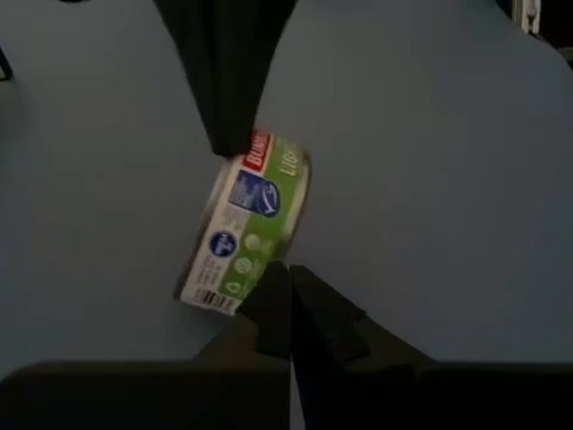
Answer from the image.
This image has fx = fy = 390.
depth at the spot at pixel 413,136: 30.1 centimetres
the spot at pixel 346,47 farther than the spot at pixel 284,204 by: 25.5 centimetres
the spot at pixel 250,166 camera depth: 13.5 centimetres
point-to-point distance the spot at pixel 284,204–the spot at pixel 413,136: 19.8 centimetres
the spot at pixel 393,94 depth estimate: 33.9 centimetres
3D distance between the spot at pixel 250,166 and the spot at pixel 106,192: 15.1 centimetres
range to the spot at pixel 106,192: 24.5 centimetres
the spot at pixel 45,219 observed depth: 22.7 centimetres
